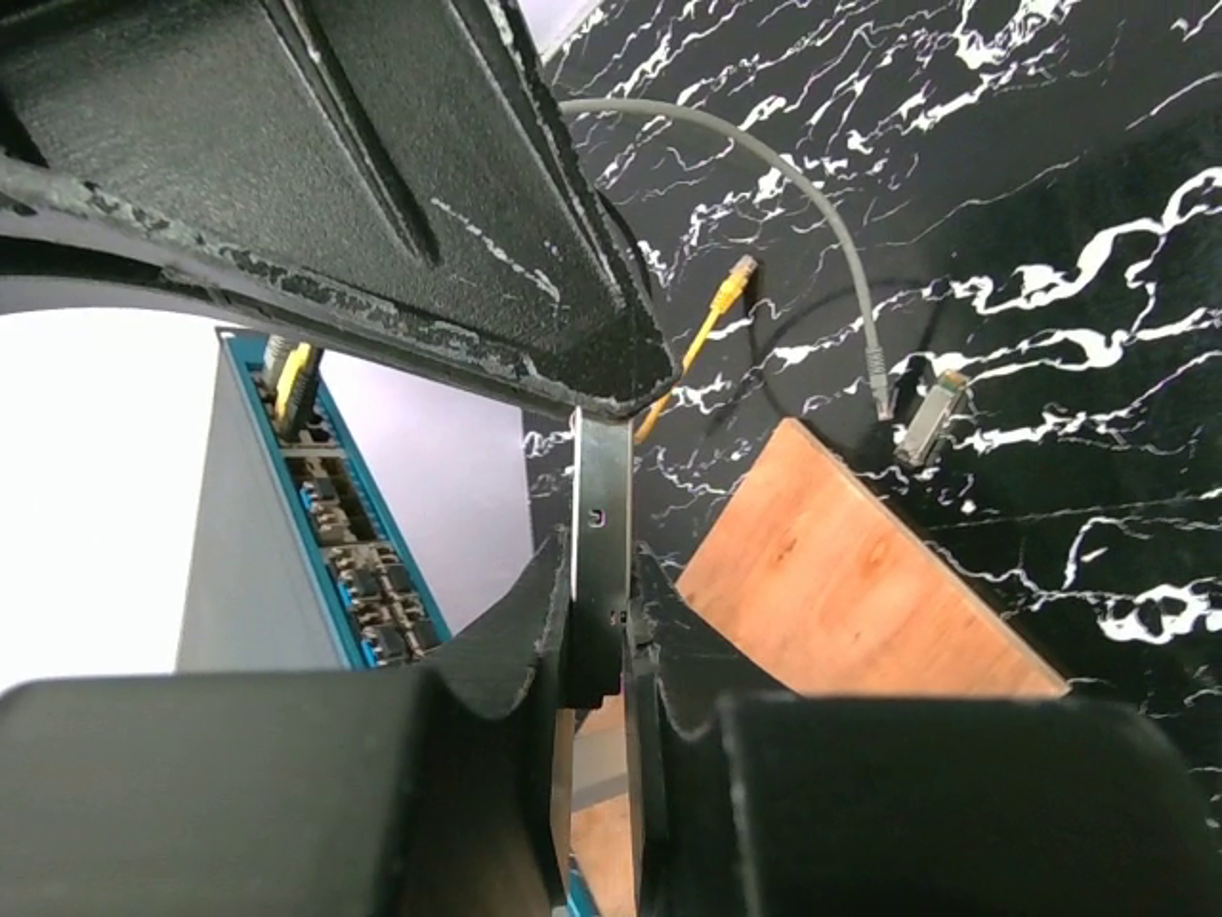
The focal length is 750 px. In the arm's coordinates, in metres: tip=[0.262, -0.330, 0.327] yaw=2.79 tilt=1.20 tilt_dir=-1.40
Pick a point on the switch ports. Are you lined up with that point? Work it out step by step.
Switch ports: at (346, 554)
Where the gripper would land if lowered straight down: (1142, 544)
Gap right in the image ≈ -0.171 m
Gap up in the image ≈ -0.006 m
Image right, in the arm's axes = (cos(yaw), sin(yaw)) = (cos(2.79), sin(2.79)) = (-0.939, 0.344)
Image up, in the arm's axes = (-sin(yaw), cos(yaw)) = (-0.344, -0.939)
Move = gap right × image right + gap up × image up = -0.171 × (-0.939, 0.344) + (-0.006) × (-0.344, -0.939) = (0.163, -0.053) m
New position = tip + move = (0.262, -0.330) + (0.163, -0.053) = (0.425, -0.383) m
Distance to move = √(0.163² + (-0.053)²) = 0.171 m
Lined up (within 0.02 m)? 0.171 ≥ 0.02, so no
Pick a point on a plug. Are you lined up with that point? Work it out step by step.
Plug: at (602, 501)
Where the gripper would land if lowered straight down: (1142, 544)
Gap right in the image ≈ 0.034 m (measured parallel to the ground, though from here the point appears left of the landing spot)
Gap up in the image ≈ 0.010 m
Image right, in the arm's axes = (cos(yaw), sin(yaw)) = (cos(2.79), sin(2.79)) = (-0.939, 0.344)
Image up, in the arm's axes = (-sin(yaw), cos(yaw)) = (-0.344, -0.939)
Move = gap right × image right + gap up × image up = 0.034 × (-0.939, 0.344) + 0.010 × (-0.344, -0.939) = (-0.035, 0.002) m
New position = tip + move = (0.262, -0.330) + (-0.035, 0.002) = (0.227, -0.328) m
Distance to move = √((-0.035)² + 0.002²) = 0.035 m
Lined up (within 0.02 m)? 0.035 ≥ 0.02, so no
